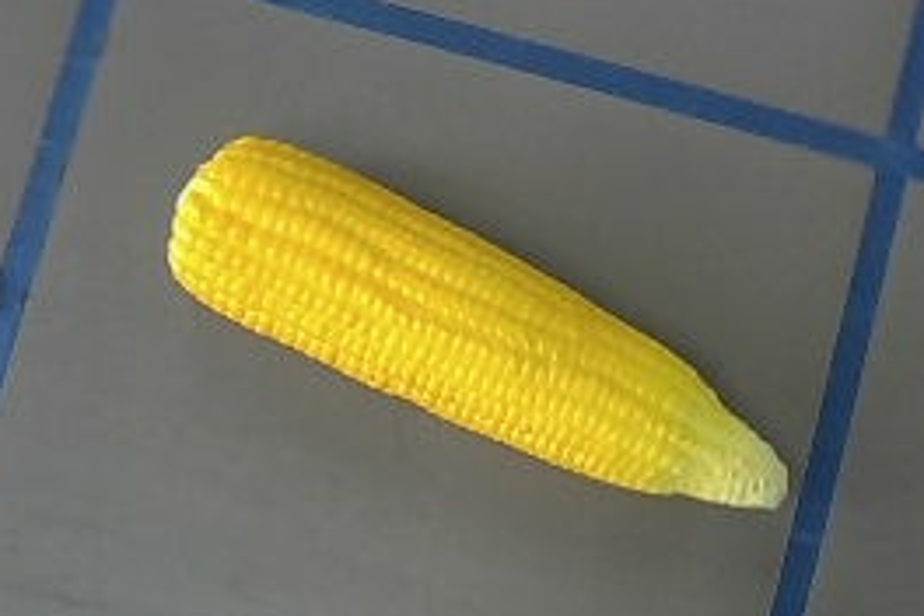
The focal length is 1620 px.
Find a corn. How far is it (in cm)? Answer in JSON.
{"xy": [292, 246], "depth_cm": 42.9}
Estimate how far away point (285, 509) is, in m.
0.468
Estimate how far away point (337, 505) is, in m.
0.469
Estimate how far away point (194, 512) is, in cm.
46.7
